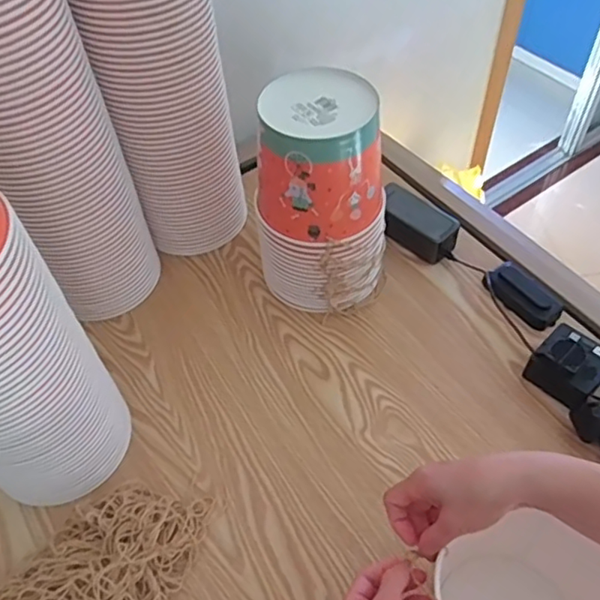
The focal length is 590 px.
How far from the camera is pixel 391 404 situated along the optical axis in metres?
0.703

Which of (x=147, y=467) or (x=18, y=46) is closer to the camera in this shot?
(x=18, y=46)

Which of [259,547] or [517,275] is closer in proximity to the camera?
[259,547]

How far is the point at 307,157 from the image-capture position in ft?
2.028

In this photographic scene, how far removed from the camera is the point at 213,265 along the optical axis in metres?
0.861

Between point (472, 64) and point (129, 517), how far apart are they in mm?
1431

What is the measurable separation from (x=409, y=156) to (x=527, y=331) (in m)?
0.378

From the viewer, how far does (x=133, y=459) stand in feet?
2.203

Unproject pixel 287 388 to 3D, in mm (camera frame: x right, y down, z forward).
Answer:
(-15, 111, 722)

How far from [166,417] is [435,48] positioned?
4.198 ft

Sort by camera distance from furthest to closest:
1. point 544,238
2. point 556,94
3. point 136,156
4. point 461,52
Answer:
point 556,94 → point 544,238 → point 461,52 → point 136,156

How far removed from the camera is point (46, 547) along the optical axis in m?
0.590

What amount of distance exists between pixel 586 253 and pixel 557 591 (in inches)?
65.85

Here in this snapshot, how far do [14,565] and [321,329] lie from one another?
0.443 meters

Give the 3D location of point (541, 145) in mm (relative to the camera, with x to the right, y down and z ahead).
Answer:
(935, -593, 2324)

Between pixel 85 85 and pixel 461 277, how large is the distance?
0.522m

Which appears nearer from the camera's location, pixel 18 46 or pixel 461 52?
pixel 18 46

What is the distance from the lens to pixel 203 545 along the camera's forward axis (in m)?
0.604

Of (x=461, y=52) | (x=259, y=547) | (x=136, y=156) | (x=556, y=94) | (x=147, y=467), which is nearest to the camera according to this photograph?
(x=259, y=547)

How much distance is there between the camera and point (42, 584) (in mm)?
544

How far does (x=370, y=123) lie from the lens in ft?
2.085

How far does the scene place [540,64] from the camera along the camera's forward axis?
2.433 m

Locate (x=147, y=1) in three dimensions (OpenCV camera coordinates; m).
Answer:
(-0.156, -0.304, 0.630)
